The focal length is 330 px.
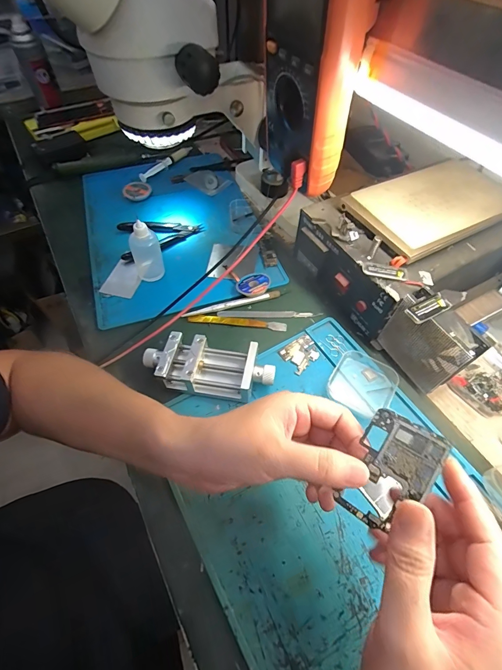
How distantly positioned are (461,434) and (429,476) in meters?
0.175

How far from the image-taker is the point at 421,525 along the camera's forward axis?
0.172 metres

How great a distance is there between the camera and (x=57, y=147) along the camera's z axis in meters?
0.571

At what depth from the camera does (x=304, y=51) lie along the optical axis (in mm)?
239

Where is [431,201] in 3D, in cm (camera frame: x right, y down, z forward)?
(20.8, -15.4, 37.5)

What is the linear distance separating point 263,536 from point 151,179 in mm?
559

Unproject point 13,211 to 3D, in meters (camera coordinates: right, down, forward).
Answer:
(-0.626, -0.325, 0.859)

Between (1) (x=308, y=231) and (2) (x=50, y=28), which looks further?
(2) (x=50, y=28)

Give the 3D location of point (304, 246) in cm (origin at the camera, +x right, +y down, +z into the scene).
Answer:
(6.8, -11.4, 41.6)

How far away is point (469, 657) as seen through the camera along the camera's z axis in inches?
5.91

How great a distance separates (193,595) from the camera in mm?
254

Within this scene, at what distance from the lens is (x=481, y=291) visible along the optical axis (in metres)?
0.434

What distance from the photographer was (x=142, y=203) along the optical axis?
530 mm

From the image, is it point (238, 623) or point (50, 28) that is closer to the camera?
point (238, 623)

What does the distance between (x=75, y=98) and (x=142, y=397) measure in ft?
2.447

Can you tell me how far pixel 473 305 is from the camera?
1.407 feet

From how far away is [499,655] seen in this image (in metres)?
0.149

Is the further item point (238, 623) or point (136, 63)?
point (136, 63)

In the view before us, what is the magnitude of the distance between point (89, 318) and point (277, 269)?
0.255 meters

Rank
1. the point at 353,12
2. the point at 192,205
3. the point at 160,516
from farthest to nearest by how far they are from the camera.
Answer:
the point at 192,205 > the point at 160,516 > the point at 353,12

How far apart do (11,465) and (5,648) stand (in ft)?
2.940

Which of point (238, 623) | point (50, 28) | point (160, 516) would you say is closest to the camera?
point (238, 623)

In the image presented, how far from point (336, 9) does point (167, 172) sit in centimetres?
44.2
